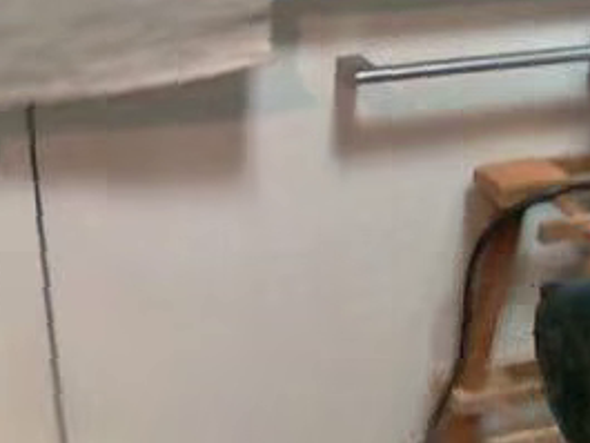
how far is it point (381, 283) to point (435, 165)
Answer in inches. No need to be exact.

Roughly 4 in.

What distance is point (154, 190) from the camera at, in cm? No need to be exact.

Approximately 55 cm.

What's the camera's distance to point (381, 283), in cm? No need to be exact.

That's 65 cm.

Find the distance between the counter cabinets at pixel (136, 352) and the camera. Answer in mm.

Depth: 613 mm.

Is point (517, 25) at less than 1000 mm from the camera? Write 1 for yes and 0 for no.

1

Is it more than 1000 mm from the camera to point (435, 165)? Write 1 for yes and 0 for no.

0

